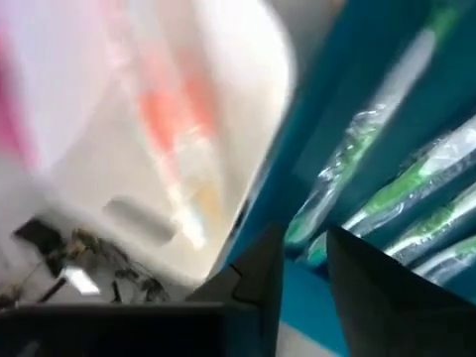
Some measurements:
Question: For the white bin @ (x=175, y=118), what's the left/right correction for the gripper in cm? Reply in plain English.
Answer: The side offset from the fingertips to the white bin @ (x=175, y=118) works out to 7.3 cm left.

Question: If we only count the gripper's forward direction, how far is the white bin @ (x=175, y=118) from the fingertips in cm? Reply in plain English.
Answer: Ignoring sideways offset, the white bin @ (x=175, y=118) is ahead of the fingertips along the approach axis by 10.4 cm.

